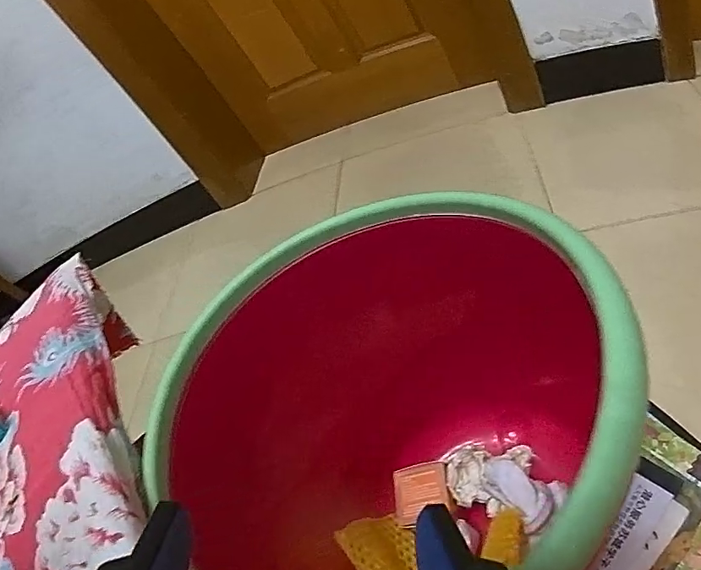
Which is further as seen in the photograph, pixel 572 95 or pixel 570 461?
pixel 572 95

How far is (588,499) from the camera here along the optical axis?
5.38 inches

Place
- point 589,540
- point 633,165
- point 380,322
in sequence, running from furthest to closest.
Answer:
point 633,165, point 380,322, point 589,540

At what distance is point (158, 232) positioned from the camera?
167.2cm

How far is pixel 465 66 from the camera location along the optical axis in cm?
138.9

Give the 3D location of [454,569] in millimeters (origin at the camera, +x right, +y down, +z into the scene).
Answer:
(20, 51, 84)

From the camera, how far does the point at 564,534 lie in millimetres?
134

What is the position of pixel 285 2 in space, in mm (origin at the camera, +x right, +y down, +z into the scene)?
(-159, -801, 1295)

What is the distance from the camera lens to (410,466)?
0.41 meters

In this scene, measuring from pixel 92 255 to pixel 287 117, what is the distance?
2.876ft

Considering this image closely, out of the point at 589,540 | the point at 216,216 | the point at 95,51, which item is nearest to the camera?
the point at 589,540

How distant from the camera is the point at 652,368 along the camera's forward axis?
0.69 m

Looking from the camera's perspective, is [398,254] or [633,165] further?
[633,165]

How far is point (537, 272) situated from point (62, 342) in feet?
1.05

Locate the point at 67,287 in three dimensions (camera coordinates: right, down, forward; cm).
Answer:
(-24.6, -0.6, 40.9)

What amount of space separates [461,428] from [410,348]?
0.11 meters

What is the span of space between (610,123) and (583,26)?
0.820 ft

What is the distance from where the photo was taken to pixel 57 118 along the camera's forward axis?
1.34 meters

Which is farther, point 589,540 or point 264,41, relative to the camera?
point 264,41

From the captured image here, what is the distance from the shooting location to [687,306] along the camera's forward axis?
721mm

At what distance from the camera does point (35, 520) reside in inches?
8.93

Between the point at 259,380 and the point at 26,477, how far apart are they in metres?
0.16

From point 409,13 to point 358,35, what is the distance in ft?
0.52
